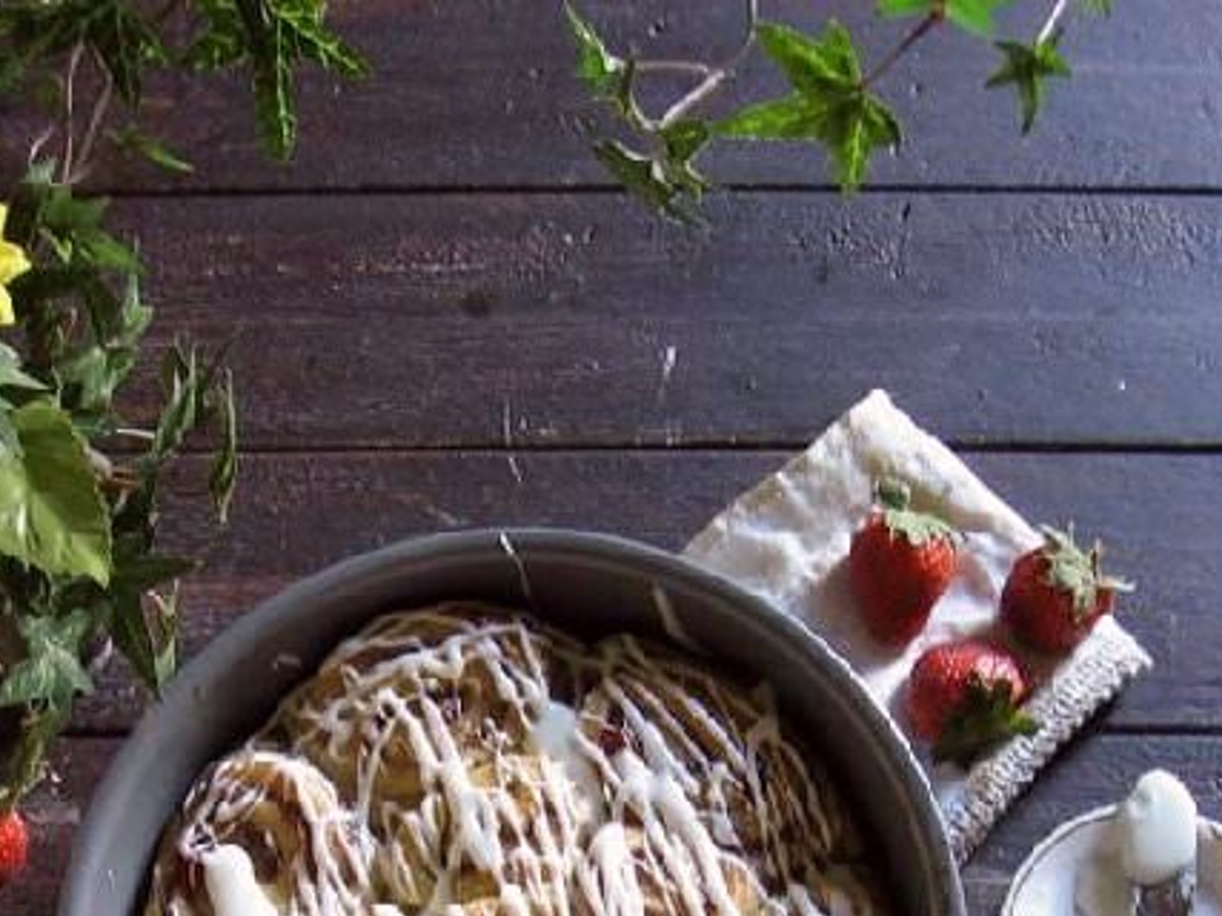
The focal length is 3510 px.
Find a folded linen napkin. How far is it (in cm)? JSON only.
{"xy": [817, 591], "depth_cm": 99.1}
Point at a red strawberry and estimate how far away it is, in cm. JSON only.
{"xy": [900, 565], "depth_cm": 96.9}
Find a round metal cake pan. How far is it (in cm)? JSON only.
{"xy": [579, 608], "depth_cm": 94.6}
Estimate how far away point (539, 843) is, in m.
0.912
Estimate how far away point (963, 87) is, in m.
1.026
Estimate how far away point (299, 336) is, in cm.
101.3
